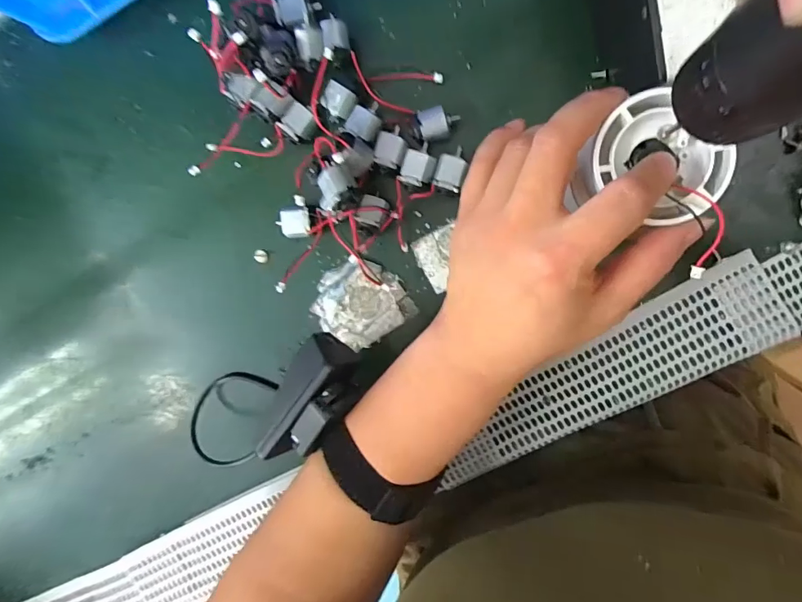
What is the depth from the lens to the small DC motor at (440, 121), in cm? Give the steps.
Opposite edges: (415, 118), (460, 118)
Real size across the view ≈ 2.6 cm
Size in the image = 460 − 415 = 45 px
Focal length ≈ 450 px
Distance = focal length × real size / size in the image = 450 × 2.6 / 45 = 26.0 cm
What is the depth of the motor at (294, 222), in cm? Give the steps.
Opposite edges: (276, 222), (311, 222)
Real size across the view ≈ 2.2 cm
Size in the image = 311 − 276 = 35 px
Distance = focal length × real size / size in the image = 450 × 2.2 / 35 = 28.3 cm
